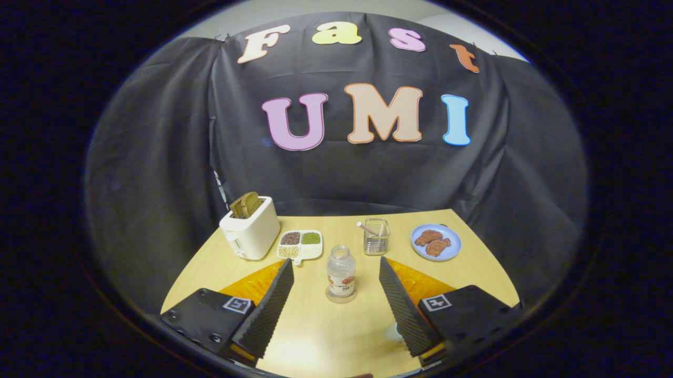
quick q: the spot at (293, 303) under 20 cm from the cam? Return a boolean.
Answer:
False
What's the range from the camera to the spot at (315, 107)?
Answer:
64.3 cm, roughly.
How far is it from the spot at (434, 153) over to the spot at (391, 102)?
Answer:
Best guess: 33.9 cm.
